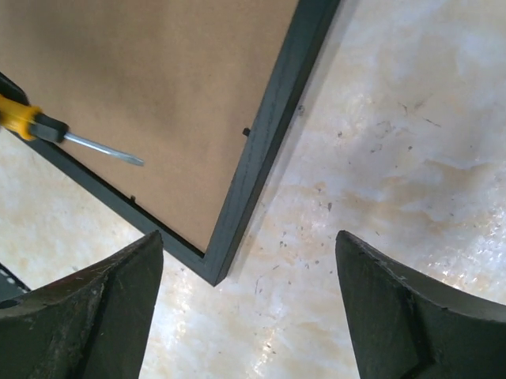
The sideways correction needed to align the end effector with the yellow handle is 12.5 cm left.
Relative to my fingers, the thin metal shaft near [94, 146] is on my left.
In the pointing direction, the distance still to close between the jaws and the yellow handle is 6.9 cm.
